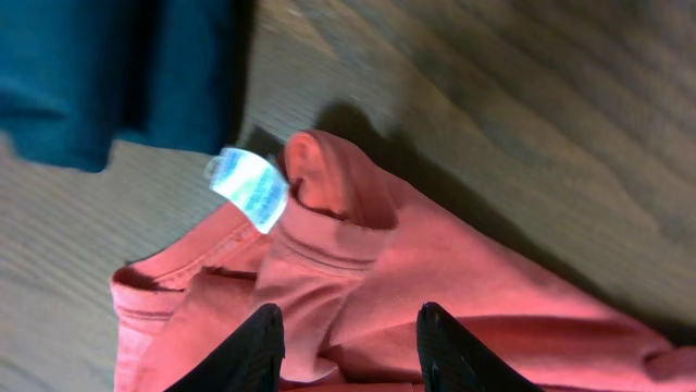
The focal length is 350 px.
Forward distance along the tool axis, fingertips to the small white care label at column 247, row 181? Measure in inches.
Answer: Around 3 in to go.
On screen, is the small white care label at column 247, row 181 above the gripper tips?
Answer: Yes.
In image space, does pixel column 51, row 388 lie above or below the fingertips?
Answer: Pixel column 51, row 388 appears below the fingertips in the image.
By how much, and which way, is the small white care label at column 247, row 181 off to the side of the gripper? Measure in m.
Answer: Probably 0.05 m to the left.
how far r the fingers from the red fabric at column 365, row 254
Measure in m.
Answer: I estimate 0.04 m.
